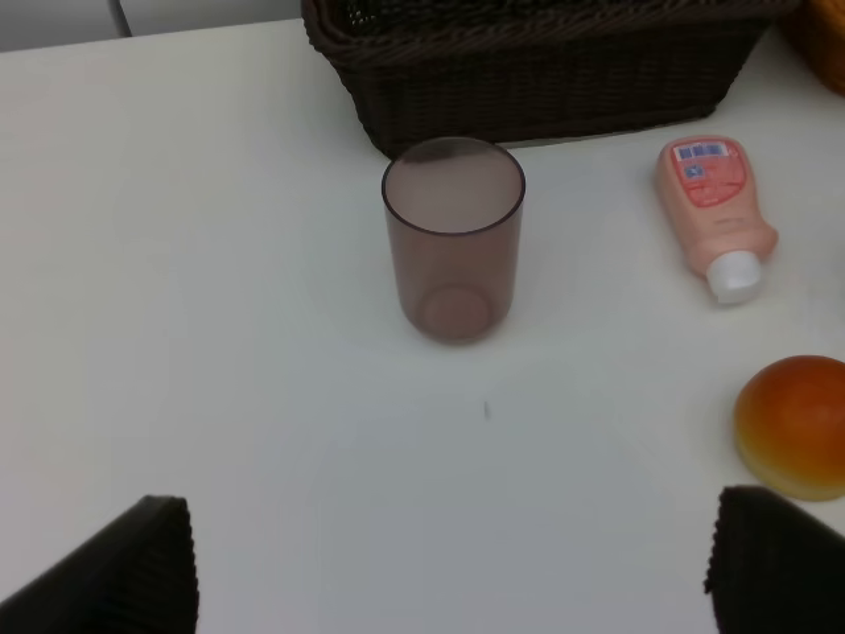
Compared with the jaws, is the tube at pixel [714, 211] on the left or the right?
In this image, the tube at pixel [714, 211] sits on the gripper's right.
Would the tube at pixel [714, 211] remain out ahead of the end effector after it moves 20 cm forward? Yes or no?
Yes.
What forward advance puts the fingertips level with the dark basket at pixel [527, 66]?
The approach-axis offset between the TCP and the dark basket at pixel [527, 66] is 38.5 cm.
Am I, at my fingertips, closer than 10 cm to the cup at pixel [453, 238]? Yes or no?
No.
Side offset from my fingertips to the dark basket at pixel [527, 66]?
To line the gripper up with the dark basket at pixel [527, 66], it needs to move 5.6 cm right.
